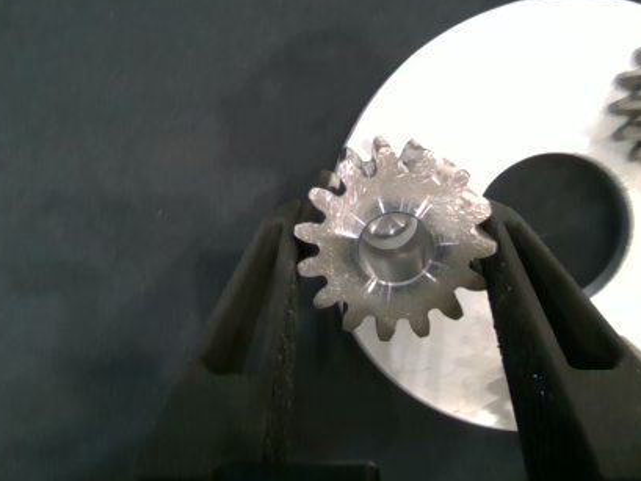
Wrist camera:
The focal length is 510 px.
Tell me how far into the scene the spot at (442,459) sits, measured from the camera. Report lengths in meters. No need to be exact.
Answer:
0.18 m or so.
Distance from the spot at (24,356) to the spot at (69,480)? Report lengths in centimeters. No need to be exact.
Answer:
Approximately 5 cm.
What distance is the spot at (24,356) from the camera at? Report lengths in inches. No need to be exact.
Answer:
7 in, roughly.
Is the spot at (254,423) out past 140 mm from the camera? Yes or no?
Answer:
no
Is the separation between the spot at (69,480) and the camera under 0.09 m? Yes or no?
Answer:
no
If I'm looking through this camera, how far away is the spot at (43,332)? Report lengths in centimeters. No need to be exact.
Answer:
The spot at (43,332) sits about 18 cm away.
